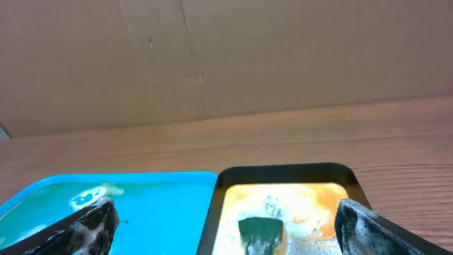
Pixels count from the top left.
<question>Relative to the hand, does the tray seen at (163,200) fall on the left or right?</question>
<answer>Left.</answer>
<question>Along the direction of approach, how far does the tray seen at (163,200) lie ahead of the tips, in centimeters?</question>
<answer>21.7 cm.</answer>
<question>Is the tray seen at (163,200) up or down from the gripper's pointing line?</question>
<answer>Down.</answer>
